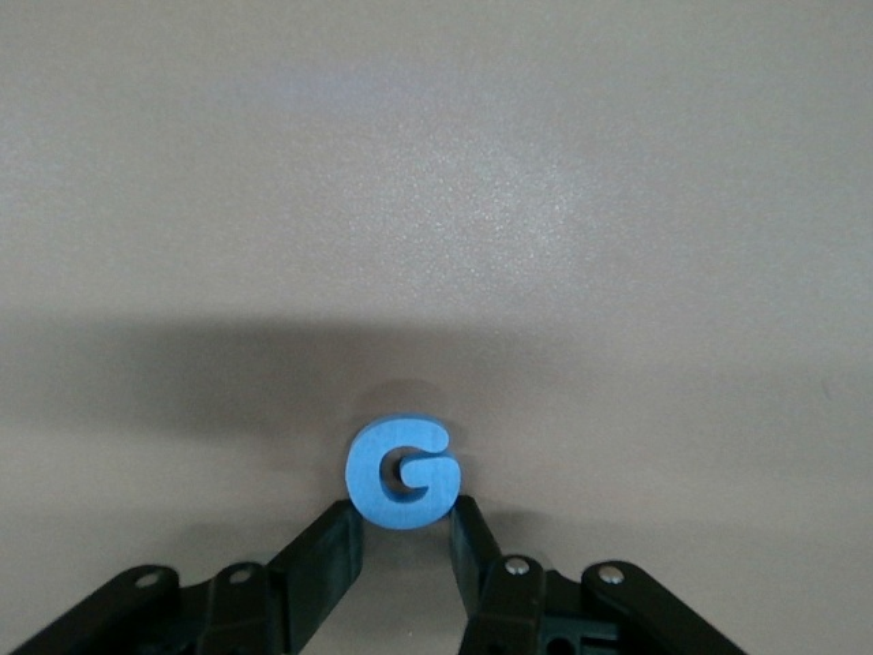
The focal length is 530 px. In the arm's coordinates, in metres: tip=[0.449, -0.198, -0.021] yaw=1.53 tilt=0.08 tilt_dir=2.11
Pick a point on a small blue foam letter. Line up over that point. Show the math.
Small blue foam letter: at (428, 471)
Where the gripper would land: (404, 521)
Gap right in the picture ≈ 0.007 m
Gap up in the picture ≈ 0.023 m
Picture right, in the arm's axes = (cos(yaw), sin(yaw)) = (cos(1.53), sin(1.53)) = (0.041, 0.999)
Picture up, in the arm's axes = (-sin(yaw), cos(yaw)) = (-0.999, 0.041)
Move = gap right × picture right + gap up × picture up = 0.007 × (0.041, 0.999) + 0.023 × (-0.999, 0.041) = (-0.023, 0.008) m
New position = tip + move = (0.449, -0.198) + (-0.023, 0.008) = (0.426, -0.190) m
Distance to move = √((-0.023)² + 0.008²) = 0.024 m
Already lined up (within 0.02 m)? 0.024 ≥ 0.02, so no
